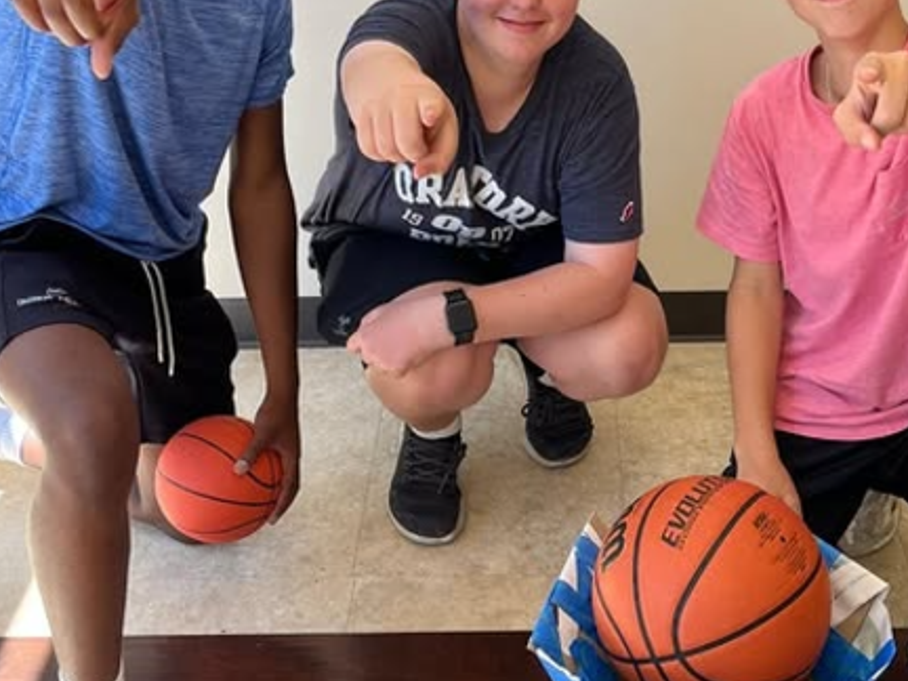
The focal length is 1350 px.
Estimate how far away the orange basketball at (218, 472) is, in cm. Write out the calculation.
Endpoints: (218, 416), (218, 545)
Actual size ≈ 18.1 cm
Size in the image = 545 - 416 = 129 px
Distance from the camera = focal length * actual size / size in the image = 1350 * 18.1 / 129 = 189.4 cm
